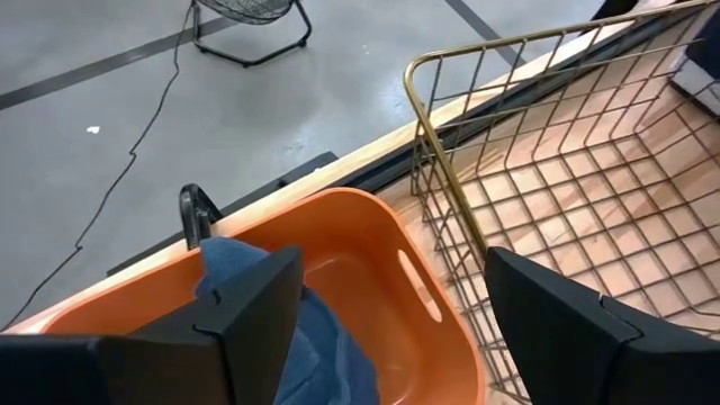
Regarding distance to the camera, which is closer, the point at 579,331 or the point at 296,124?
the point at 579,331

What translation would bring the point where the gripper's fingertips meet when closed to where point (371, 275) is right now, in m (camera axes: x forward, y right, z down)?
(0.162, -0.003, 0.032)

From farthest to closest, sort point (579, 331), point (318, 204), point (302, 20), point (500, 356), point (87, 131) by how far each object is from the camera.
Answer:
point (302, 20) > point (87, 131) > point (500, 356) > point (318, 204) > point (579, 331)

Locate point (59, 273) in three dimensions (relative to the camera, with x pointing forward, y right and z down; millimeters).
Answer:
(1118, -943, 211)

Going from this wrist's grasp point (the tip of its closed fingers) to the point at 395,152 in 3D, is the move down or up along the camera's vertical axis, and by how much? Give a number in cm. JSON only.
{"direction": "up", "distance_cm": 6.5}

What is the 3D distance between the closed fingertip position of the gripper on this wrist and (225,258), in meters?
0.11

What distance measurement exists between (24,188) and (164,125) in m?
0.50

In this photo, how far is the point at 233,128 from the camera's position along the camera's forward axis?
1.38 m

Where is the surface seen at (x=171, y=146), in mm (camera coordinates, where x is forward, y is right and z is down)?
(1328, -702, -218)

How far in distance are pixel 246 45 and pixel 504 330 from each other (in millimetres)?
1713

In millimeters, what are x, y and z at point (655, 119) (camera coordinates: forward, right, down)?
(361, 293, -87)

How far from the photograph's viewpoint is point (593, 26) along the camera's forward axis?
234 millimetres

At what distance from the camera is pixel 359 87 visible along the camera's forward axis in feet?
4.91

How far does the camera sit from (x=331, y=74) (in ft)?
4.97

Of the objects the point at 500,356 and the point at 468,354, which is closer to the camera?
the point at 468,354

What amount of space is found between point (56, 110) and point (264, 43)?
841mm

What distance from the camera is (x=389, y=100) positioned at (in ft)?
4.83

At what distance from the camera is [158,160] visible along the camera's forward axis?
4.275 ft

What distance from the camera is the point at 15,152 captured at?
1293 mm

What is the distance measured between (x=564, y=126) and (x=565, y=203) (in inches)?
3.33

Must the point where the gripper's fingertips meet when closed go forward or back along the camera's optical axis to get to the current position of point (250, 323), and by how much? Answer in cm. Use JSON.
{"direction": "back", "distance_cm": 4.1}

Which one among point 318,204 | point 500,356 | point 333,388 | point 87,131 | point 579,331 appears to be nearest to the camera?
point 579,331

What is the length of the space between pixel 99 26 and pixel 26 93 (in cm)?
41.7

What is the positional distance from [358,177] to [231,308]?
9.29 inches

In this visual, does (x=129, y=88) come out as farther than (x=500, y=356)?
Yes

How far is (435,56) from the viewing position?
0.710 ft

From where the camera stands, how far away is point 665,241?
1.010 feet
